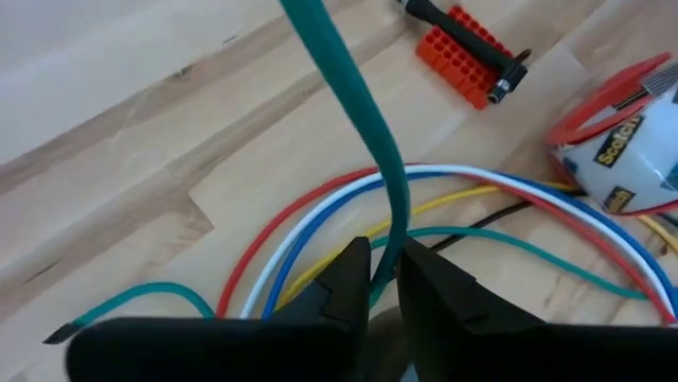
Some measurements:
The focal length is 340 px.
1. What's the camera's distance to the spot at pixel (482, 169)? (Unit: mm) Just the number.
219
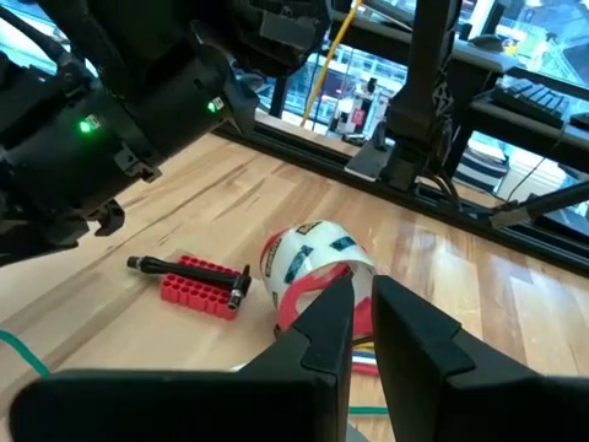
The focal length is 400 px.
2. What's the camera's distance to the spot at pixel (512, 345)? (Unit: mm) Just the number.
379
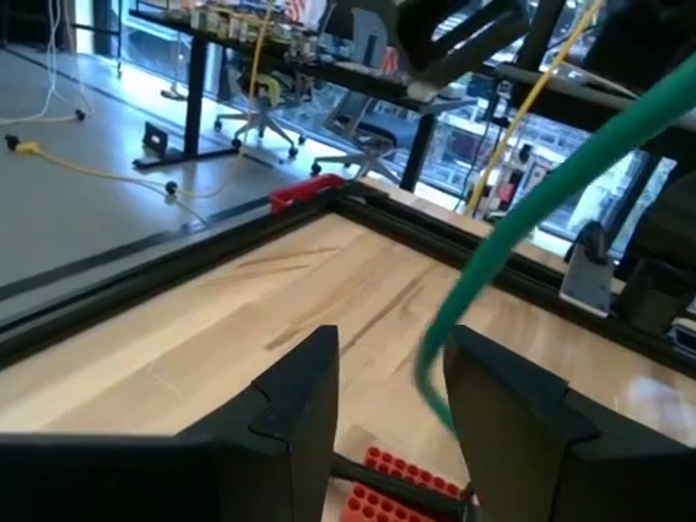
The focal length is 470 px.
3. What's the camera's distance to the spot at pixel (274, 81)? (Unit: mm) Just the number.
3139
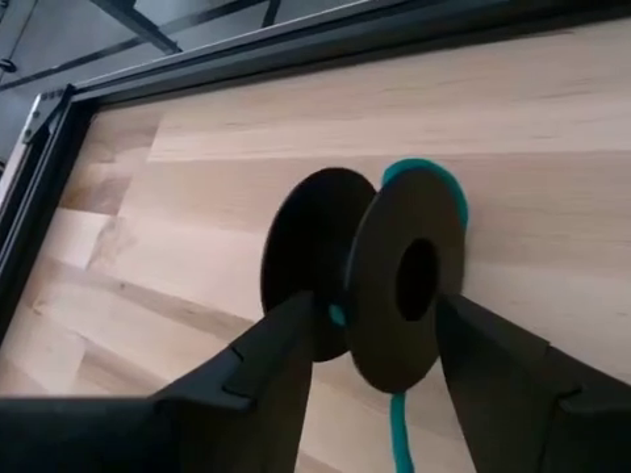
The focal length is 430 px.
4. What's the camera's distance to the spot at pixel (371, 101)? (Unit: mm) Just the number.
208
